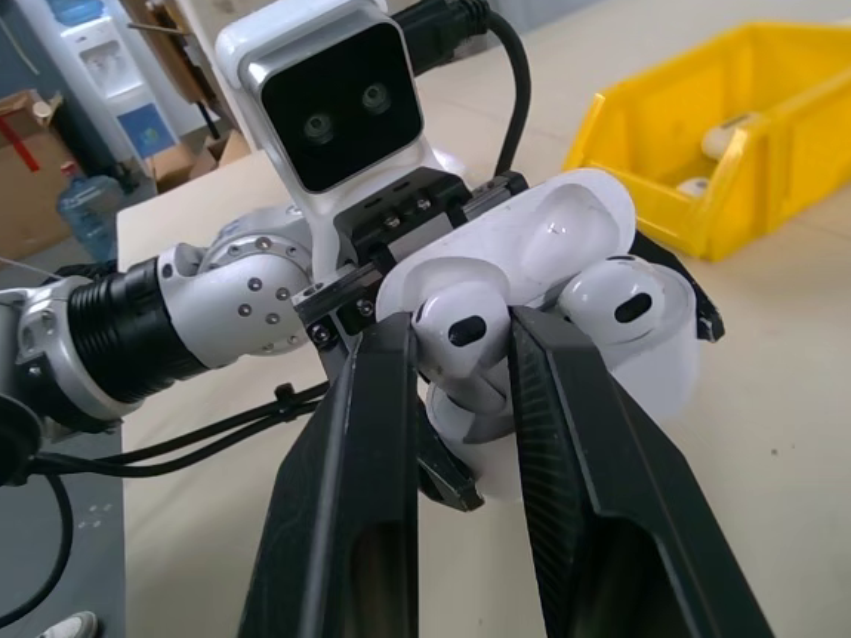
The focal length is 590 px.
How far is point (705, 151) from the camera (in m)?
0.438
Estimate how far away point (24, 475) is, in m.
0.251
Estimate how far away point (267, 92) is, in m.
0.149
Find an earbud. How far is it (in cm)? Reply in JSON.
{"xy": [611, 298], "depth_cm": 11.3}
